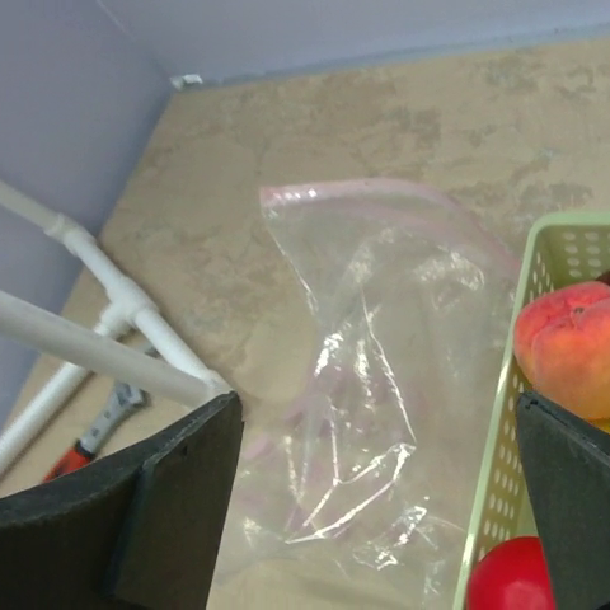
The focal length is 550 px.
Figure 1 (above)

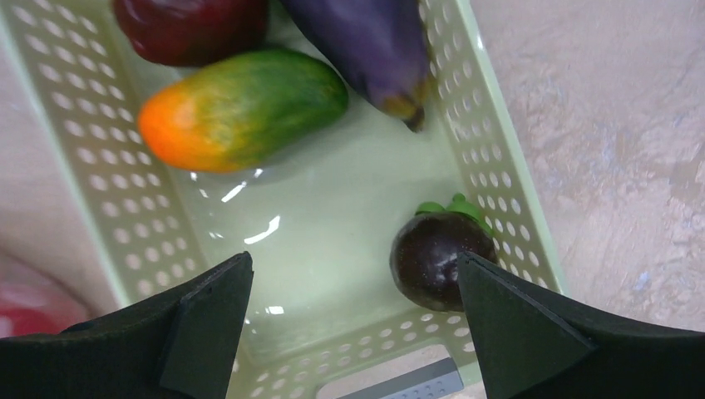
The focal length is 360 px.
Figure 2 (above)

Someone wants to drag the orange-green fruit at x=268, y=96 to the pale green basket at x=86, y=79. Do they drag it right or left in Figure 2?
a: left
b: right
a

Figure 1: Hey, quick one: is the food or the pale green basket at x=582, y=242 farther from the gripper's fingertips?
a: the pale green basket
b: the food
a

